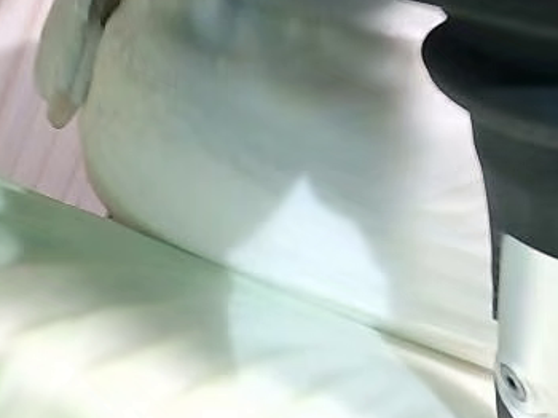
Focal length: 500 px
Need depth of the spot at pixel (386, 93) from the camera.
0.080 m.
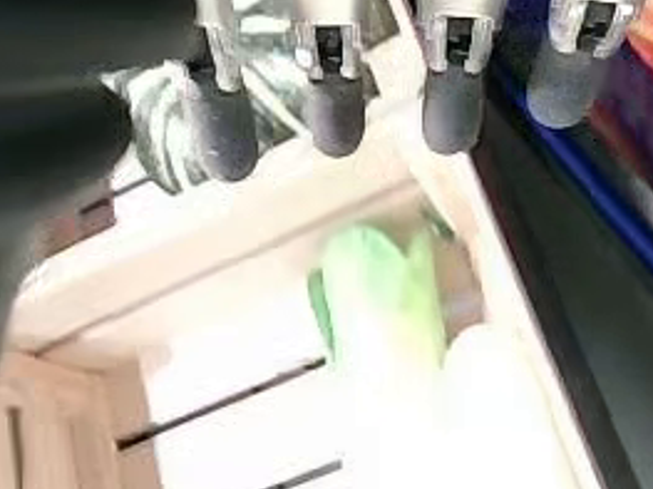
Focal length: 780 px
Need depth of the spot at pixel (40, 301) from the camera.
0.491 m.
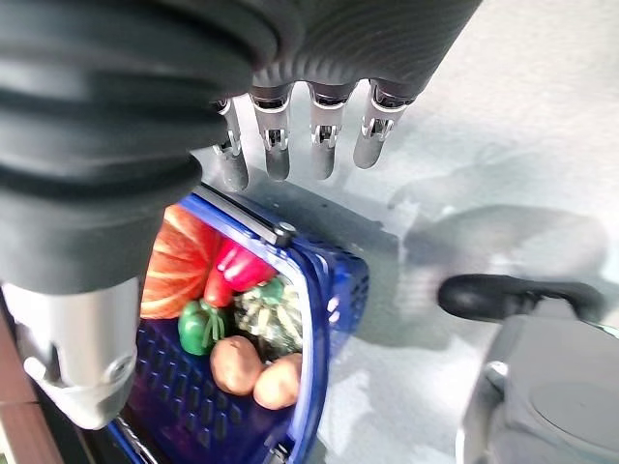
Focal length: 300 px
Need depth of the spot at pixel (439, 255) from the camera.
0.543 m.
